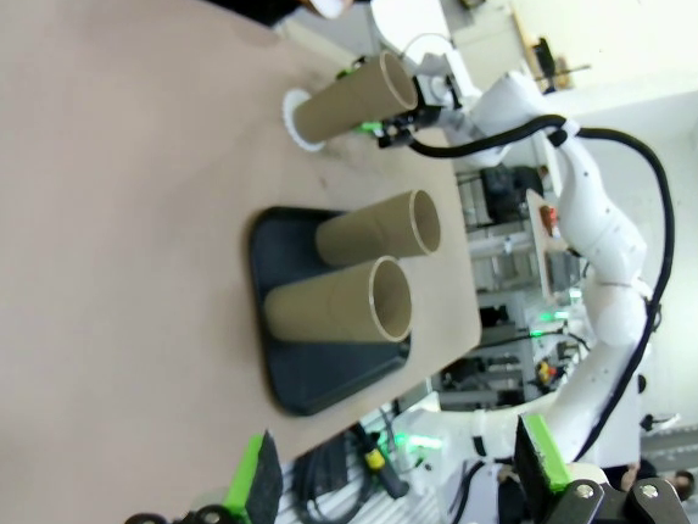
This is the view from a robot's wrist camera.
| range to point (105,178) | 370 mm. |
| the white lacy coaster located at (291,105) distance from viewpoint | 620 mm. |
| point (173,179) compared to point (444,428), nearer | Point (173,179). |
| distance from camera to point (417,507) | 986 mm. |
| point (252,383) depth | 480 mm. |
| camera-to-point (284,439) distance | 501 mm. |
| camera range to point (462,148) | 684 mm. |
